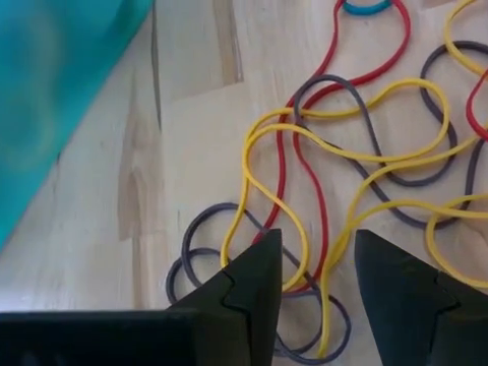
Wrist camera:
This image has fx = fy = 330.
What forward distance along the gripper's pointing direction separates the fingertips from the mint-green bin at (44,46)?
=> 2.1 inches
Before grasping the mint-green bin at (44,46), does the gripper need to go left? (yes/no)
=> yes
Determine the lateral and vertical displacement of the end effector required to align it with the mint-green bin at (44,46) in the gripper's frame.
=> left: 4.5 inches; up: 2.5 inches
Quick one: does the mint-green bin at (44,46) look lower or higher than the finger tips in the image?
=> higher
